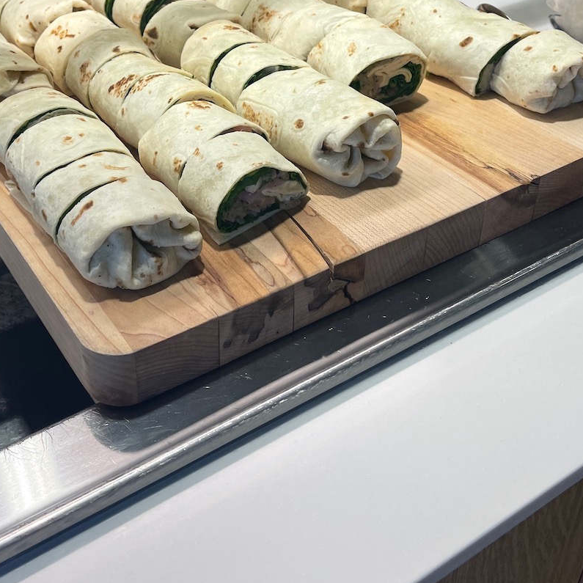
The depth of the rolled tortilla wrap at column 116, row 224 is 663 mm.
The width of the rolled tortilla wrap at column 116, row 224 is 69 mm.
The distance from the camera to the wooden cutting board is 716 mm.
